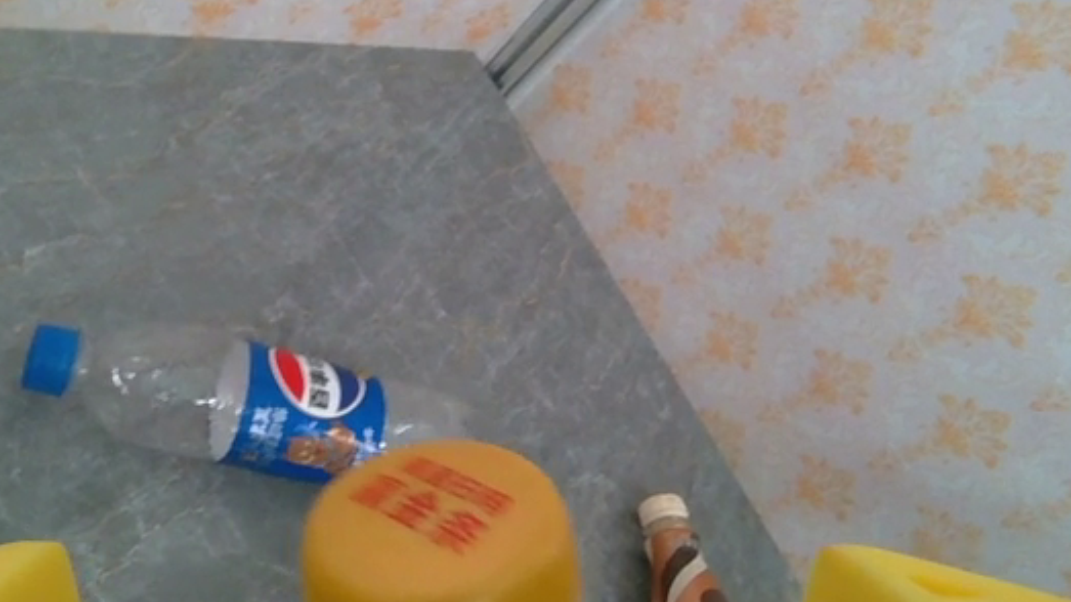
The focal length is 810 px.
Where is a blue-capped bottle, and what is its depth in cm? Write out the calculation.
Location: (185, 392)
Edge pixels: (27, 360), (433, 438)
Size in pixels = sqrt((433 - 27)**2 + (438 - 360)**2) = 413 px
True size ~ 20.1 cm
Distance from the camera = focal length * true size / size in pixels = 810 * 20.1 / 413 = 39.4 cm
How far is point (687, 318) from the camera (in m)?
0.738
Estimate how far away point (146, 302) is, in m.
0.434
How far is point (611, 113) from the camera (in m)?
0.761
